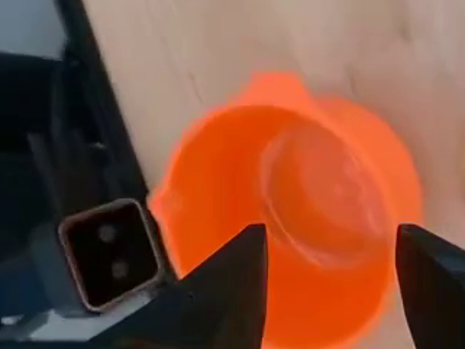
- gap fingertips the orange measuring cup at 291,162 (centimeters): 8
